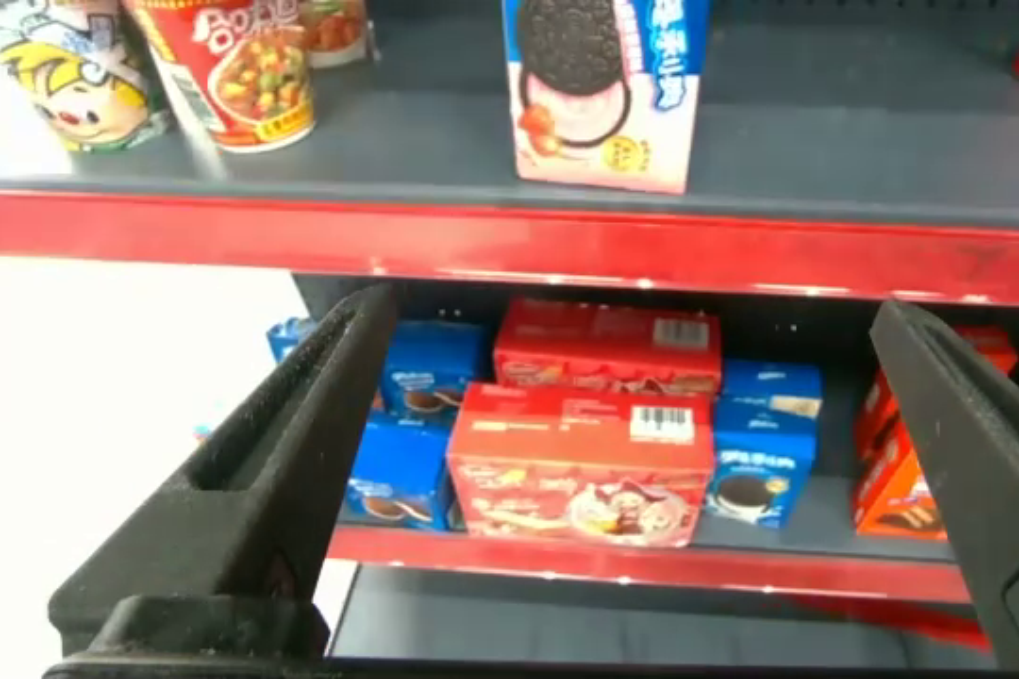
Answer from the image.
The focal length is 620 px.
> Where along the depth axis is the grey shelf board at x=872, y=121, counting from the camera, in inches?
16.1 in
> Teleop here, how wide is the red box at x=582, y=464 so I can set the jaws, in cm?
14.9 cm
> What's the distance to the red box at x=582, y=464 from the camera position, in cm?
55.7 cm
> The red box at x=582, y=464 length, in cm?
23.6 cm
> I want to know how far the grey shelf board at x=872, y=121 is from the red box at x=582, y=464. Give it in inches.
13.9 in
